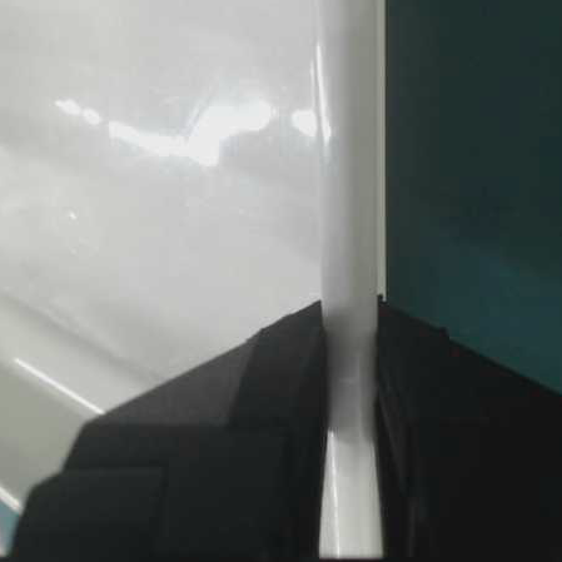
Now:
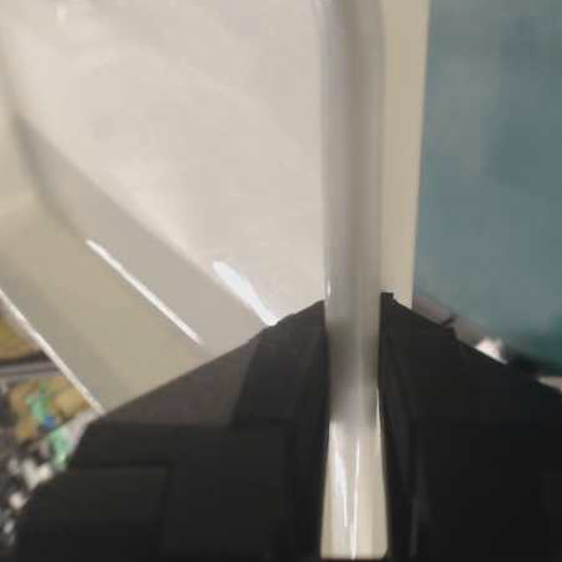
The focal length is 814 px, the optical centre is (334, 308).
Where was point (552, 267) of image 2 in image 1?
out of view
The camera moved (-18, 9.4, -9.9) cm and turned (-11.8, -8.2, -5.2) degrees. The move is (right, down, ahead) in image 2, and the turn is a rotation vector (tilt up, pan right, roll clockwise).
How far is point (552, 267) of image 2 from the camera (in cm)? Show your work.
Same point in image 1: out of view, so can't triangulate
Depth ≈ 54.7 cm
